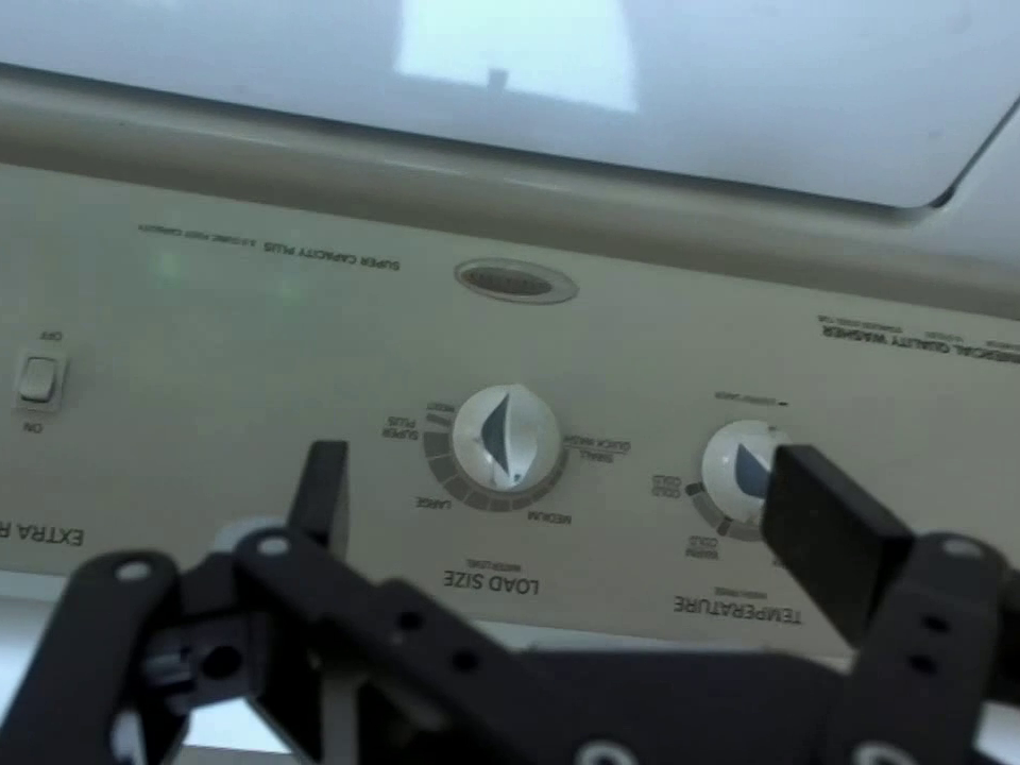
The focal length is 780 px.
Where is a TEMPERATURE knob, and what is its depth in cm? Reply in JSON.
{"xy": [732, 469], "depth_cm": 28.8}
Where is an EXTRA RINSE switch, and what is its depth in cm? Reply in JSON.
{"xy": [39, 379], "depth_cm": 27.1}
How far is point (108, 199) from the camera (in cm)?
29.4
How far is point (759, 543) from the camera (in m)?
0.29
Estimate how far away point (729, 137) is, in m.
0.30
